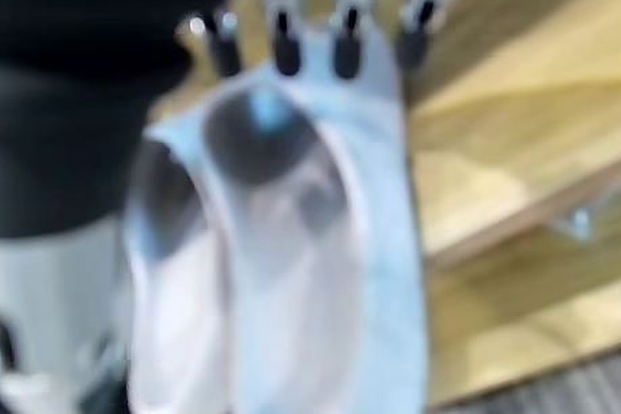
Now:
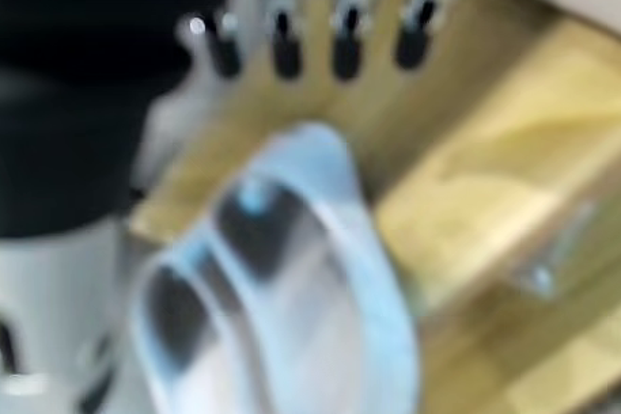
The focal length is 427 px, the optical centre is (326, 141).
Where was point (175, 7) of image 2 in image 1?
on the gripper
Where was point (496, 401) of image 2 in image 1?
[498, 331]
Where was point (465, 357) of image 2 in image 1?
[474, 286]
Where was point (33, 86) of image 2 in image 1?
on the gripper
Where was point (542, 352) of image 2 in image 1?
[558, 295]
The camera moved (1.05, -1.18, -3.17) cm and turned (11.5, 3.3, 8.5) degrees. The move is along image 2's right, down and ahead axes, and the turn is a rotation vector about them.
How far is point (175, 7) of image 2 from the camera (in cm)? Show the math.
Match in image 1: it moves with the camera, so can't triangulate
Depth ≈ 6.7 cm
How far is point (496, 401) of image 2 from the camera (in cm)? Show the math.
Match in image 1: (498, 331)
Lens distortion: small
Corrected for the turn = (498, 331) rotated by (-11.5, -3.3, -8.5) degrees = (522, 409)
Disparity in x = 522 - 496 = 26 px
Pixels from centre = 522 - 326 = 196 px
Depth = (focal length × move right - pixels from centre × move ahead) / disparity = (427 × 1.05 - 196 × (-3.17)) / 26 = (448.35 - (-621.32)) / 26 = 1069.67 / 26 = 41.1 cm
